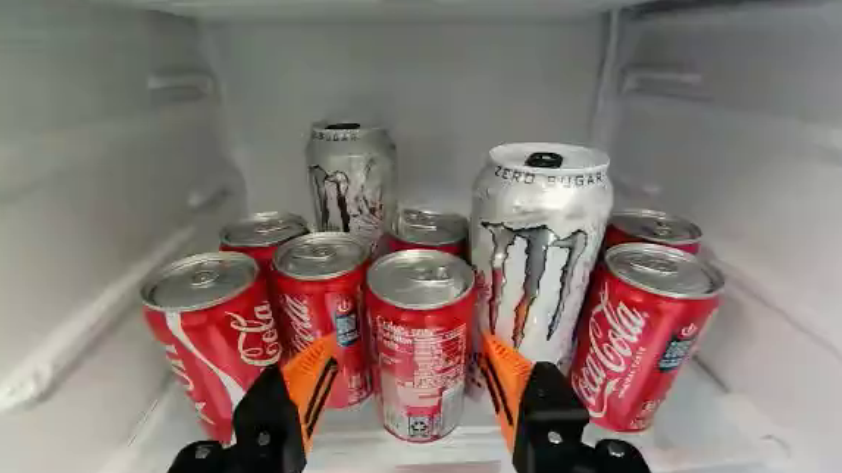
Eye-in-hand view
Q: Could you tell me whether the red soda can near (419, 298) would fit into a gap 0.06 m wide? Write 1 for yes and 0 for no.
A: 1
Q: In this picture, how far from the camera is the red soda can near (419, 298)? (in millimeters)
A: 151 mm
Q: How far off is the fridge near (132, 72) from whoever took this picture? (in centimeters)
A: 22.0 cm
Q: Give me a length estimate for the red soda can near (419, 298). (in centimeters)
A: 10.4 cm
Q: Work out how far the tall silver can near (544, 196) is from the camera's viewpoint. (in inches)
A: 6.5 in
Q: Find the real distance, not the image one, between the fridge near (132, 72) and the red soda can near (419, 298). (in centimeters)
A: 24.2 cm
